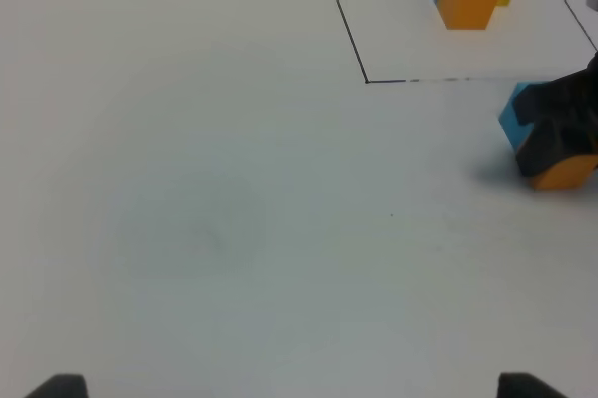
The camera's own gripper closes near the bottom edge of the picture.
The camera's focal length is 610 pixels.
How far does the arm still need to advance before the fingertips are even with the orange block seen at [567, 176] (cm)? 34.6 cm
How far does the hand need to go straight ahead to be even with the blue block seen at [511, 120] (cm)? 39.4 cm
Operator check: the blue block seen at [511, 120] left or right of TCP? right
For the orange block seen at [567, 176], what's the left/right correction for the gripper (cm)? right 21.5 cm
